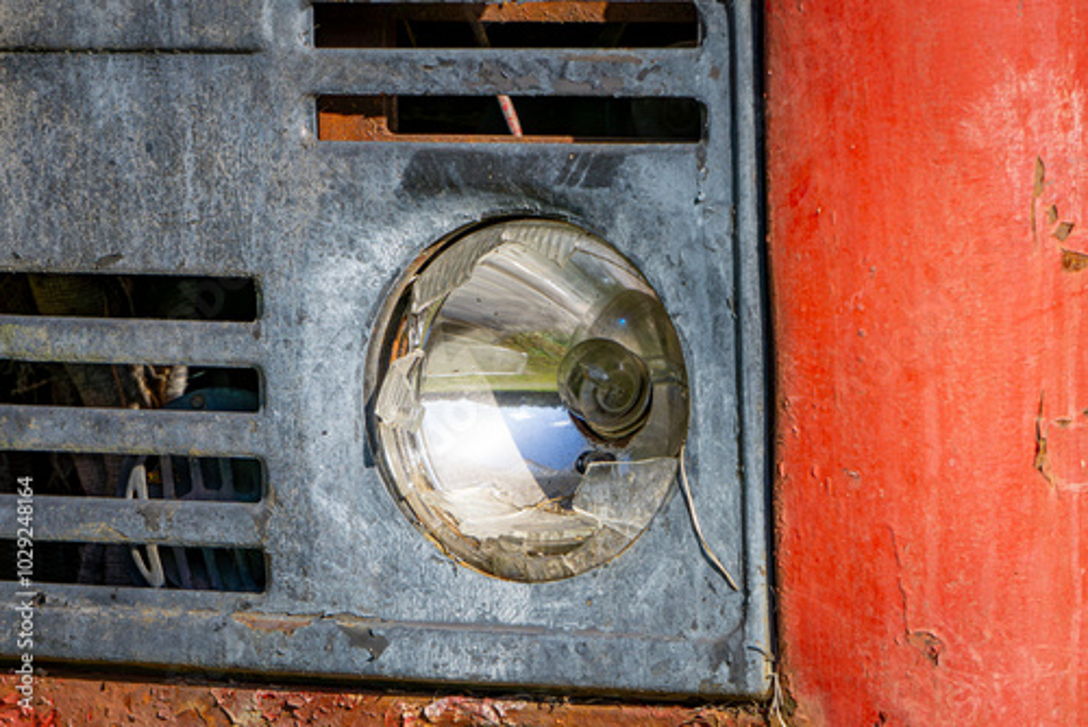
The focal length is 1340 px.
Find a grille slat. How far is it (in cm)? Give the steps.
Position in the image: (505, 70)
Opposite edges: (301, 70), (723, 62)
Apparent span = √((723 − 301)² + (70 − 62)²) = 422 px
Physical span ≈ 20.0 cm
Distance from the camera = focal length × physical span ÷ apparent span = 1340 × 20.0 ÷ 422 = 63.5 cm
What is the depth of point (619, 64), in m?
0.629
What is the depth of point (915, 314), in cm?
59.1
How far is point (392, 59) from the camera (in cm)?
64.1
